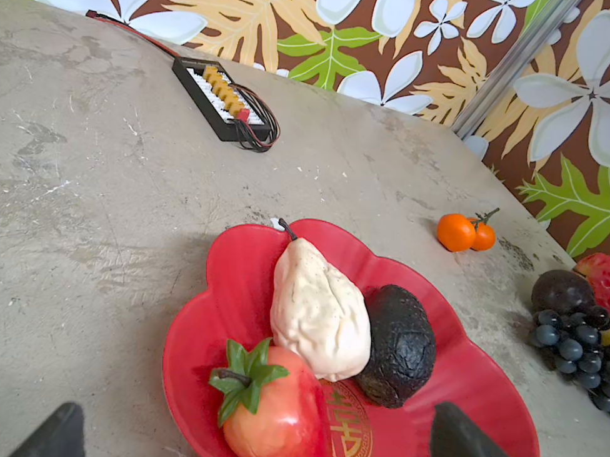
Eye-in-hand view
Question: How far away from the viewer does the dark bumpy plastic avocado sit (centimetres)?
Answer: 27.8 centimeters

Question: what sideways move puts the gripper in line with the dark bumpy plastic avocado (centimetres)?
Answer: Right by 9.3 centimeters

